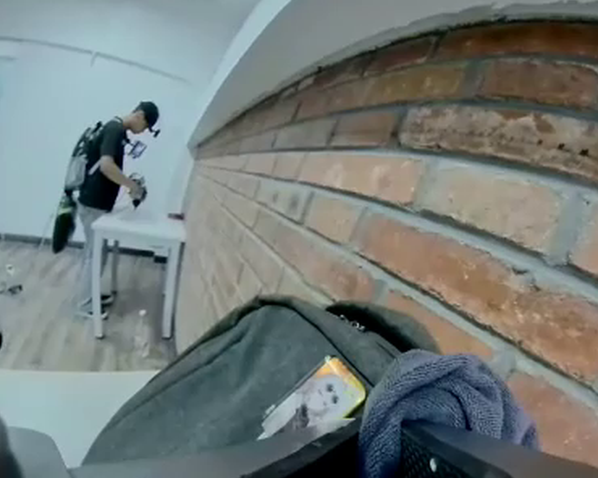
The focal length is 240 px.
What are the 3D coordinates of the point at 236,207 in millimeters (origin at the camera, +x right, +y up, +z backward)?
(-168, 86, -701)

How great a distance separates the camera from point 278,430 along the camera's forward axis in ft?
0.418

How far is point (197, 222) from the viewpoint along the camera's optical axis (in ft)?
4.429

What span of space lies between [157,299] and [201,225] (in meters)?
1.537

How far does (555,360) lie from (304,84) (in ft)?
1.994

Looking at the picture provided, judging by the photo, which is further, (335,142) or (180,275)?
(180,275)

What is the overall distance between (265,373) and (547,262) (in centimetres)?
21.6

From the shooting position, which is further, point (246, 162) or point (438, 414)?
point (246, 162)

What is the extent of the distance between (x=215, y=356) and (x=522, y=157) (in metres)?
0.300

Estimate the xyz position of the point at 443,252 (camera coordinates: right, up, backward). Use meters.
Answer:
(0.108, -0.007, -0.164)

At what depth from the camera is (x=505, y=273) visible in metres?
0.120

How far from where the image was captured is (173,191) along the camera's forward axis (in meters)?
3.169

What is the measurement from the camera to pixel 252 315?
0.779 feet

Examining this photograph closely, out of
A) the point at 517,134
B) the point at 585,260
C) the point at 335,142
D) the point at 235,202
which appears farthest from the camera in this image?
the point at 235,202

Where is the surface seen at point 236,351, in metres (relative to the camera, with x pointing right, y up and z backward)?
(-0.060, -0.096, -0.209)

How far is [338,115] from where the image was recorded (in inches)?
14.00

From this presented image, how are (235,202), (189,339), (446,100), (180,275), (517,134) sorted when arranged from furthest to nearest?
(180,275), (189,339), (235,202), (446,100), (517,134)

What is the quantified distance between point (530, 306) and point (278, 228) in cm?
37.4

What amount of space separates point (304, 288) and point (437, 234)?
0.189 m

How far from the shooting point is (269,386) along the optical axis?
0.541 feet

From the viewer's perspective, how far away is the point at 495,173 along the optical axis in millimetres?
143

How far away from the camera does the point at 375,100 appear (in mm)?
291

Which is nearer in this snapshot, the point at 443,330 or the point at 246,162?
the point at 443,330
